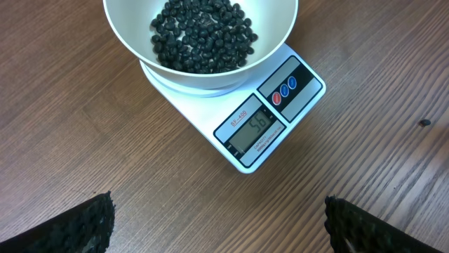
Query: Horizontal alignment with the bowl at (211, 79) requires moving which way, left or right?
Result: The answer is left.
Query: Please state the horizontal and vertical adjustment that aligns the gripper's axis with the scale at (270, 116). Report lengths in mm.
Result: The in-plane displacement from the gripper axis to the scale at (270, 116) amounts to 52 mm to the right and 31 mm down.
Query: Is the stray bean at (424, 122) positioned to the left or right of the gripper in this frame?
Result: The stray bean at (424, 122)? right.
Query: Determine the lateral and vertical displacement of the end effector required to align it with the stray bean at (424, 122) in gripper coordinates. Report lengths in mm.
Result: Shift 262 mm to the right and 52 mm down.
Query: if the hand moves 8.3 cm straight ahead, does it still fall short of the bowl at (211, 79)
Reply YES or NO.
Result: YES
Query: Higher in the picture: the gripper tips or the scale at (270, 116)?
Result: In the picture, the scale at (270, 116) appears higher than the gripper tips.
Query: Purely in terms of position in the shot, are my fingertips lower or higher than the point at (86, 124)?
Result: The fingertips are lower in the shot.
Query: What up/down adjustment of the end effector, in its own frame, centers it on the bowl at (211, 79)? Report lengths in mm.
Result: The TCP, moving up or down in the tool frame to center on the bowl at (211, 79), needs to go 27 mm up.
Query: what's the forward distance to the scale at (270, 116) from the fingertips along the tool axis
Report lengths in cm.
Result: 17.0 cm in the pointing direction.
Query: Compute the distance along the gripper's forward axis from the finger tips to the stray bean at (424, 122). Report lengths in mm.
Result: Looks like 198 mm.
